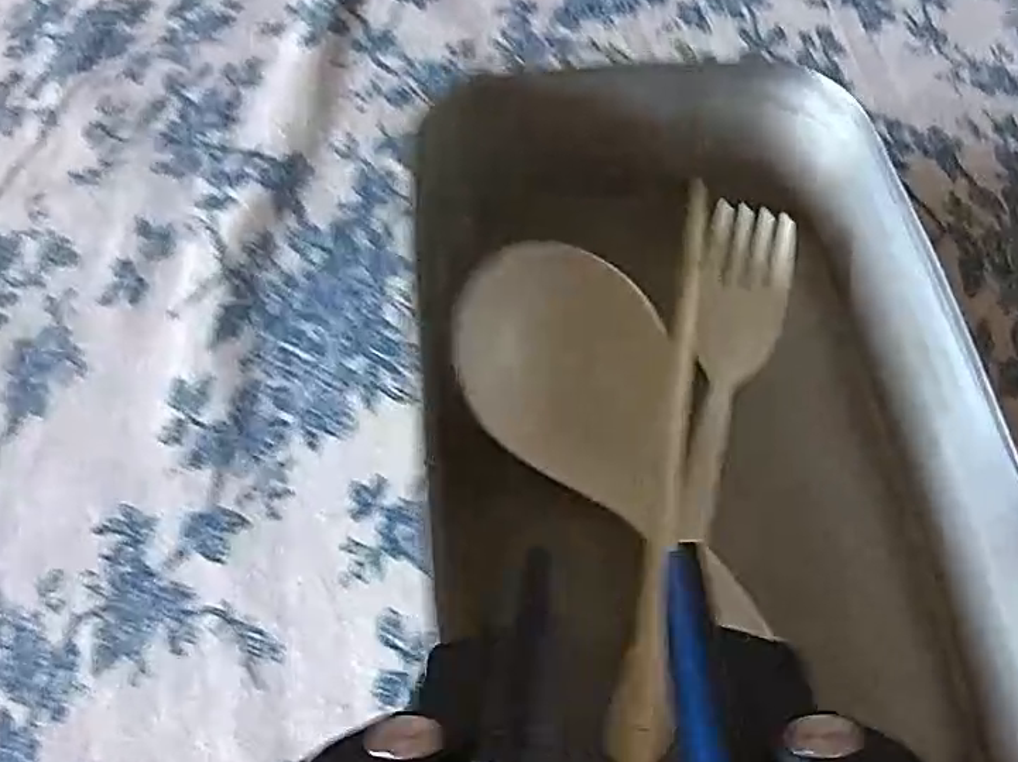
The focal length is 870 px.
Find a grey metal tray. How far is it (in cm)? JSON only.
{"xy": [878, 512], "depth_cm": 21.4}
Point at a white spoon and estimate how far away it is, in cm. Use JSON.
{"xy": [557, 346], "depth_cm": 20.3}
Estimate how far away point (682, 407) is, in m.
0.213
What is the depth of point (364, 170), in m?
0.274
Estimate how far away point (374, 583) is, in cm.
19.9
